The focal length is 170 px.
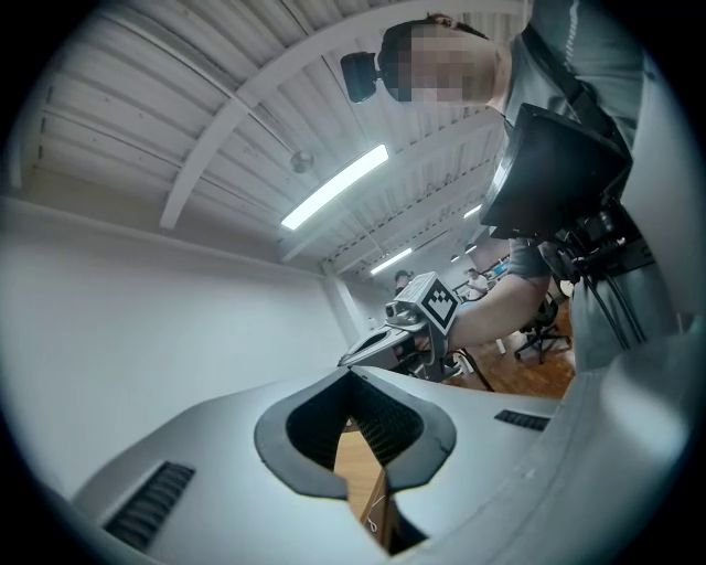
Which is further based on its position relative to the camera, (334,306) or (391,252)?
(391,252)

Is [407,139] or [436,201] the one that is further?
[436,201]

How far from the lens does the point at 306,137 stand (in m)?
1.228

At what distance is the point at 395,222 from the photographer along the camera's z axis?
3.158 m

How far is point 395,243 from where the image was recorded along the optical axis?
4.282 m

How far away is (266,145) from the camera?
1127 millimetres

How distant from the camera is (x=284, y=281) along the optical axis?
2353 millimetres

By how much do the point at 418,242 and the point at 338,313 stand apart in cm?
297.2

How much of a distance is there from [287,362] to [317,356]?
1.719ft

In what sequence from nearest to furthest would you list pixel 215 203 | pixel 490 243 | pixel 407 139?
pixel 215 203 < pixel 407 139 < pixel 490 243

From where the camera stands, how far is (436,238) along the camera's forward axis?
4364mm

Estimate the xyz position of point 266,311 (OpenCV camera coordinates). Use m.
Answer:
(-1.001, 0.377, 1.824)

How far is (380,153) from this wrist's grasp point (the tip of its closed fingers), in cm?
147.0

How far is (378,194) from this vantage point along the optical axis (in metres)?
2.397

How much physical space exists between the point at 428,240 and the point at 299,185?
3779 millimetres

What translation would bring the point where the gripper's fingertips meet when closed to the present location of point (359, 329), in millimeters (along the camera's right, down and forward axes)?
(137, 901, 3013)

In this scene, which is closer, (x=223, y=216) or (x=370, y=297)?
(x=223, y=216)

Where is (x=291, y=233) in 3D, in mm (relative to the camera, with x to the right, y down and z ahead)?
(-863, -672, 2292)

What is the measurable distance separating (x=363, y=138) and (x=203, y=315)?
91.33 inches

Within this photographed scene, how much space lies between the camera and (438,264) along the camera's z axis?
179.40 inches

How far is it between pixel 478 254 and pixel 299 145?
5118mm

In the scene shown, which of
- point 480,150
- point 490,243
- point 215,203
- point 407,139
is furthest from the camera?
point 490,243

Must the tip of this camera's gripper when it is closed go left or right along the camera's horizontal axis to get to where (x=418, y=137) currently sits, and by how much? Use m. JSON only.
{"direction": "right", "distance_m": 0.831}

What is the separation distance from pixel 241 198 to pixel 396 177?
71.27 inches

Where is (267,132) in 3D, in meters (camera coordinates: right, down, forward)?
(-0.701, -1.229, 1.037)

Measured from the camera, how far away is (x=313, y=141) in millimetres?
1296

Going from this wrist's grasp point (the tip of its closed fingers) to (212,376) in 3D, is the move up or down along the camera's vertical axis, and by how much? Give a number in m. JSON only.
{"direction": "down", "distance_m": 0.723}
